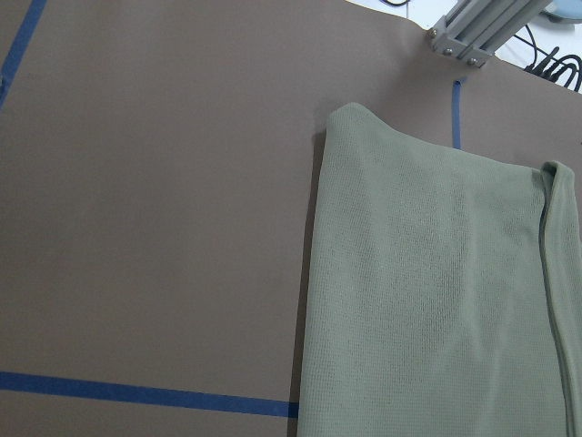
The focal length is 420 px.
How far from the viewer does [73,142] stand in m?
0.31

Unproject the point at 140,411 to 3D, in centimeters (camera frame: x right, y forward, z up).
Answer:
(-9.6, 26.8, -12.0)

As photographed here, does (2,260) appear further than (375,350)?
No

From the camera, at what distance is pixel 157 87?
34.4cm

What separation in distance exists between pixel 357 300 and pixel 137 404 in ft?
0.57

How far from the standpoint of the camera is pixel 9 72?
309 mm

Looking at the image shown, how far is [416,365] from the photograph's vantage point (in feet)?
1.11

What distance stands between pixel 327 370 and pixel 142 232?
6.62 inches

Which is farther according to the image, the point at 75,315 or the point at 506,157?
the point at 506,157

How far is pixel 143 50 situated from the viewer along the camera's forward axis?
351 millimetres

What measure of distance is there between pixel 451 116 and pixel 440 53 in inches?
3.10

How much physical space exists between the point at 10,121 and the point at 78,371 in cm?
18.1

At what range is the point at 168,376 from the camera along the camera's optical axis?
279 millimetres

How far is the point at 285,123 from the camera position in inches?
14.75

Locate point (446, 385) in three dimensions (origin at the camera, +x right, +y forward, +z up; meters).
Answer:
(0.125, 0.341, -0.133)

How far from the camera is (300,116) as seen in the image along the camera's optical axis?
0.38m

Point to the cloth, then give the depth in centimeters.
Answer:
[426,291], 36.5 centimeters

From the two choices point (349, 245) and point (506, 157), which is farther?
point (506, 157)
